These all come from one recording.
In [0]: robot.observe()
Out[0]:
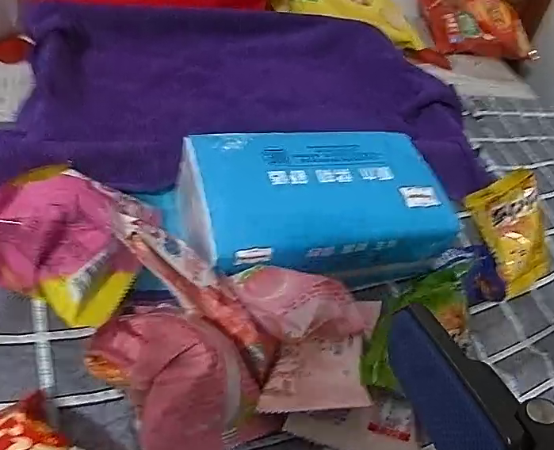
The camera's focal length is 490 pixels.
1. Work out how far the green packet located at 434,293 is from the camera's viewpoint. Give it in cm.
24
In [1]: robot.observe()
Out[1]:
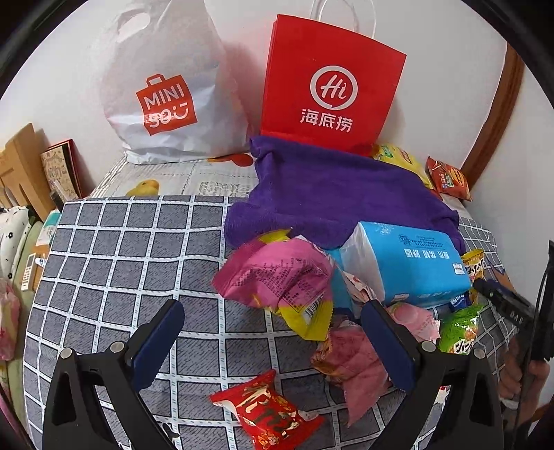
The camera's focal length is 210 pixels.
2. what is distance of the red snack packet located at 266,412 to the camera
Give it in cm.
11
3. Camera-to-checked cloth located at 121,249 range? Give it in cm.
20
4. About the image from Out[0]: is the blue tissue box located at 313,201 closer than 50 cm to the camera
yes
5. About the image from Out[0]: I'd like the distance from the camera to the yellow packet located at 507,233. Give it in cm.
33
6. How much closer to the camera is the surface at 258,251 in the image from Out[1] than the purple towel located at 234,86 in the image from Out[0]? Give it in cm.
24
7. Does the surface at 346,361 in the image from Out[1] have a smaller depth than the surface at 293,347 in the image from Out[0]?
yes
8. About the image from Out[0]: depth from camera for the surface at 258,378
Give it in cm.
23
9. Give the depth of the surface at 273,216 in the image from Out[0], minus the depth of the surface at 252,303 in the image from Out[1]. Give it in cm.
8
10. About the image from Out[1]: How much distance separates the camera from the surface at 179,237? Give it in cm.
22
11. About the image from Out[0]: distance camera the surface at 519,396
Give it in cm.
27
